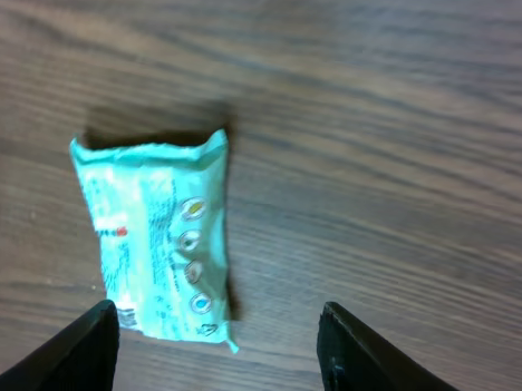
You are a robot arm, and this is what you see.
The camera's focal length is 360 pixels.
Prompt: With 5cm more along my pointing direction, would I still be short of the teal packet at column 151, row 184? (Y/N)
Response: Y

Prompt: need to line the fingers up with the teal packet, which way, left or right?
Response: That's left.

